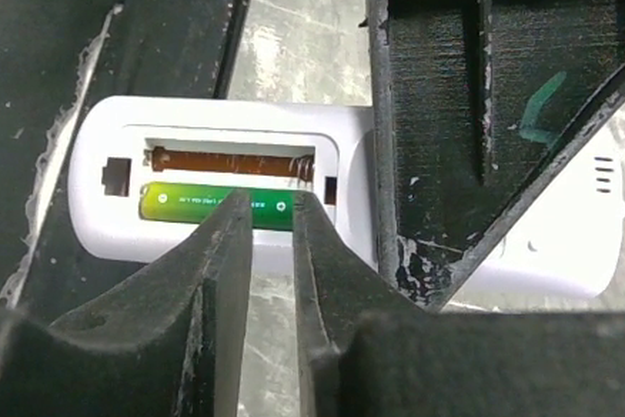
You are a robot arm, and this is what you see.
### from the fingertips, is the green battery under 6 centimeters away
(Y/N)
Y

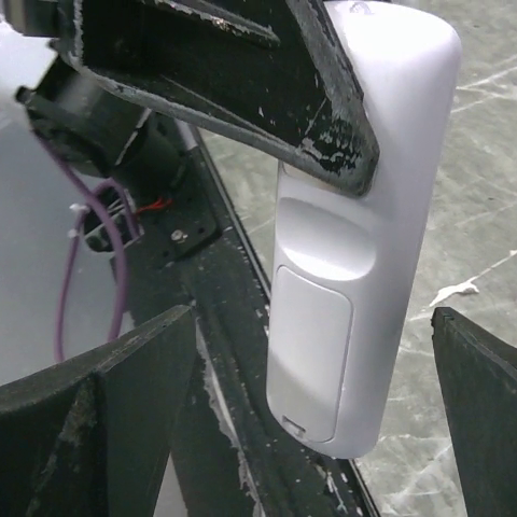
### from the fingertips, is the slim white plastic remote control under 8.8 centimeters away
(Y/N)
Y

